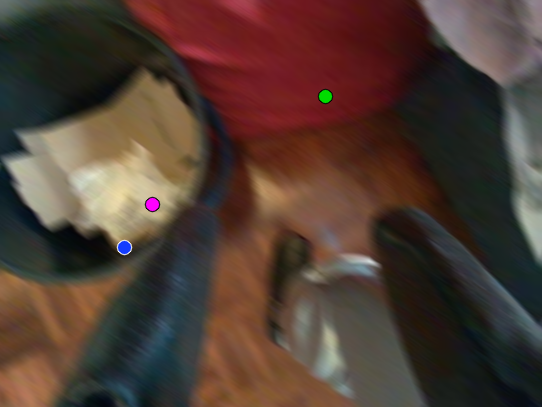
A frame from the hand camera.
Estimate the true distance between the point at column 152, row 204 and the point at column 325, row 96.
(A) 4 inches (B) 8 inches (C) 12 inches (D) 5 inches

(C) 12 inches

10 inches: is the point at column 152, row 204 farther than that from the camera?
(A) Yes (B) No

(A) Yes

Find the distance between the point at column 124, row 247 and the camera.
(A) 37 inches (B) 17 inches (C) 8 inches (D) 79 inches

(B) 17 inches

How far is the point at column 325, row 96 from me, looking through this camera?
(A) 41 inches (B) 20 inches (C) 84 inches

(B) 20 inches

